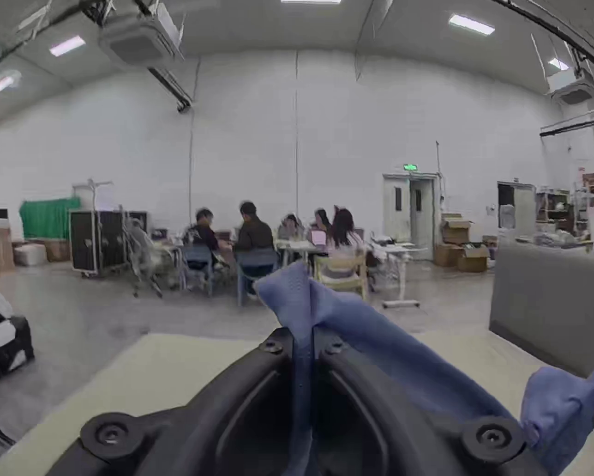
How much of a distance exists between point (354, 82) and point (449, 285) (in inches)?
204.74

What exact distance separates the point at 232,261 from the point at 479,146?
279.43 inches

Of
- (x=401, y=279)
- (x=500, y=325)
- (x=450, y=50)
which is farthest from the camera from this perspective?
(x=450, y=50)

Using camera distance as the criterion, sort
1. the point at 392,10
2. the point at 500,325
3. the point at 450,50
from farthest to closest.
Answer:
the point at 450,50 > the point at 392,10 > the point at 500,325

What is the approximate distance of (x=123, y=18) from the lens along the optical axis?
1.91 m

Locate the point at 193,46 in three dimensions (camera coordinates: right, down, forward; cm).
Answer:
(-268.9, -479.1, 512.6)

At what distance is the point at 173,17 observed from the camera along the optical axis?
12.823ft

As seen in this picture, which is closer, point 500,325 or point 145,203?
point 500,325

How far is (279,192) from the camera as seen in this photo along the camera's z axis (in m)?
5.93

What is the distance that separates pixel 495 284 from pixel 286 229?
3552mm

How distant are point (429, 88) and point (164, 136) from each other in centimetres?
714.7

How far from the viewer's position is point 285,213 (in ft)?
19.60

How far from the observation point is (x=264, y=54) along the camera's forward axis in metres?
5.63

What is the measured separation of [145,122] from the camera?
5702mm

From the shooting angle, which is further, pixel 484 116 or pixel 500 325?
pixel 484 116

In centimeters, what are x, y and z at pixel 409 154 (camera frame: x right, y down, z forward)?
(280.4, -206.4, 592.9)

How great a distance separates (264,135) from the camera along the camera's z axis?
19.092 ft

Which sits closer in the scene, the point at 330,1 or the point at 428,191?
the point at 330,1

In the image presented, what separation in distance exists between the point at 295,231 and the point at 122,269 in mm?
3943

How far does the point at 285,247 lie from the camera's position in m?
3.55

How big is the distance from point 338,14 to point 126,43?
4.42m

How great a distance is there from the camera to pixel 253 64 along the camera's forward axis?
5.65 metres

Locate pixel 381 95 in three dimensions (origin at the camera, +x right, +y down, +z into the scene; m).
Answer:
(2.149, -3.597, 5.781)
